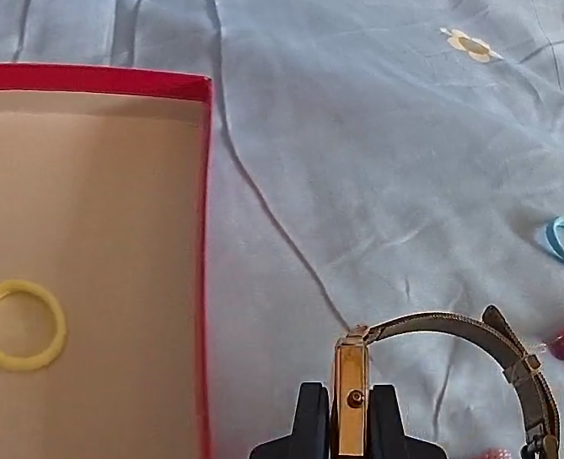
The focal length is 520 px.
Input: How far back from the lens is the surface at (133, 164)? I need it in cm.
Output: That's 22.9 centimetres.
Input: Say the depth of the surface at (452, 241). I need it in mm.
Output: Its depth is about 250 millimetres.
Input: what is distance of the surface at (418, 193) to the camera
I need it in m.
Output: Around 0.268 metres.
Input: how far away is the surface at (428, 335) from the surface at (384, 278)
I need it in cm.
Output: 3.3 centimetres
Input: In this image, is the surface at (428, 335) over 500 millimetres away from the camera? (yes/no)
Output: no
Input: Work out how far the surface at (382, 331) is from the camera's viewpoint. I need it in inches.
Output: 5.3 inches from the camera.
